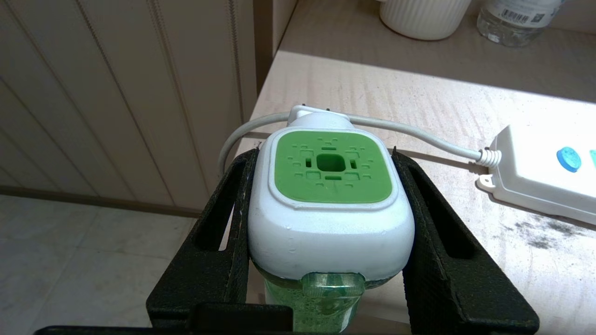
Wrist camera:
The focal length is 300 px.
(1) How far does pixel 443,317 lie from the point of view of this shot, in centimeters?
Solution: 7
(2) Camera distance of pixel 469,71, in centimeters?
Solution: 30
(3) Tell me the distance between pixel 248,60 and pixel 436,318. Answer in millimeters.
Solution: 510
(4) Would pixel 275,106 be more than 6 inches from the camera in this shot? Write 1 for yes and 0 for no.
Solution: 1
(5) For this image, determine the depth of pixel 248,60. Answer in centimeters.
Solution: 52
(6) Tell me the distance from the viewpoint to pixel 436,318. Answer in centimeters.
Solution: 8
